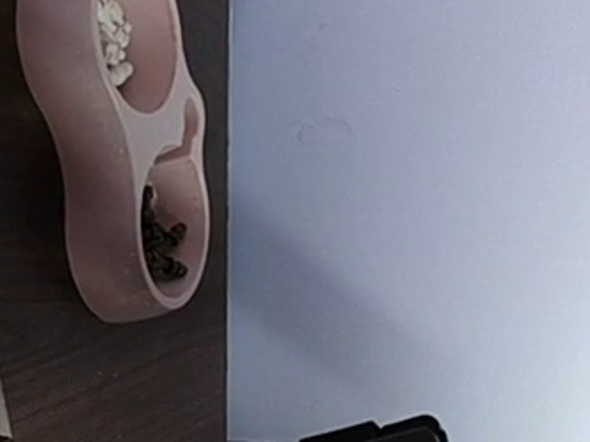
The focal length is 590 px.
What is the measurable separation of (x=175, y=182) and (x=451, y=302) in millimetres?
400

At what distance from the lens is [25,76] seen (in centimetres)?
34.6

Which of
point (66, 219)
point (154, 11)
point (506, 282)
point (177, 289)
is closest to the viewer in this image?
point (66, 219)

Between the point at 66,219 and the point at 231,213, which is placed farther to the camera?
the point at 231,213

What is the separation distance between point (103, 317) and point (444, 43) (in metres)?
0.554

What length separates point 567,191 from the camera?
701mm

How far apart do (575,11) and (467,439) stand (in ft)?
1.892

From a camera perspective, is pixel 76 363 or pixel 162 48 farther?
pixel 162 48

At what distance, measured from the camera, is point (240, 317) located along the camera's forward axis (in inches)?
30.81

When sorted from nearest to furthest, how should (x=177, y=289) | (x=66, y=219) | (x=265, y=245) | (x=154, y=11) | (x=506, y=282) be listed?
(x=66, y=219) → (x=154, y=11) → (x=177, y=289) → (x=506, y=282) → (x=265, y=245)

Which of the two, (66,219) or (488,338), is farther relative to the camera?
(488,338)

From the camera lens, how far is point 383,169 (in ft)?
2.472

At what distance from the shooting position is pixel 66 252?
0.396 metres

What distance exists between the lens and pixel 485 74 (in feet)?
2.393

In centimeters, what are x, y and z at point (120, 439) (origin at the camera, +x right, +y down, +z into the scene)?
(-14.3, 18.5, 46.2)

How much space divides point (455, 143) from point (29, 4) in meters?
0.550

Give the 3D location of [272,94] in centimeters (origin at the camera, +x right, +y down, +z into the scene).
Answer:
(-3.0, -17.1, 78.9)

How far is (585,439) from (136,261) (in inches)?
24.42

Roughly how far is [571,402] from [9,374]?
65.7 cm

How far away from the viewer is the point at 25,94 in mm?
347

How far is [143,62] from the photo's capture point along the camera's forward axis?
45.5 cm

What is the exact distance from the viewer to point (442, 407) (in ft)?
2.370

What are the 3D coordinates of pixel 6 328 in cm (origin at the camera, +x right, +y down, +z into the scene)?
(-17.5, 6.7, 32.8)
